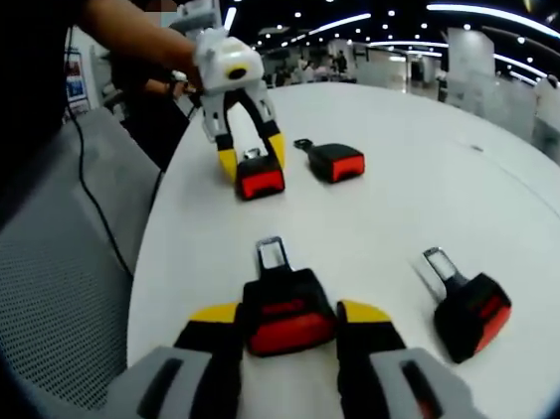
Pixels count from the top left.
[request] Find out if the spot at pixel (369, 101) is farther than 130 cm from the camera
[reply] No.
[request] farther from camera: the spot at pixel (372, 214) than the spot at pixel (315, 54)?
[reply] No.
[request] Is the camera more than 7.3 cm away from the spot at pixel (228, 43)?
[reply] Yes.
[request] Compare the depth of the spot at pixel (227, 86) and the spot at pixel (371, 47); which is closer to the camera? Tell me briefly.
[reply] That's the spot at pixel (227, 86).
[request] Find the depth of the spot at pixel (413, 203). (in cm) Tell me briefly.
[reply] Roughly 19.2 cm from the viewpoint.
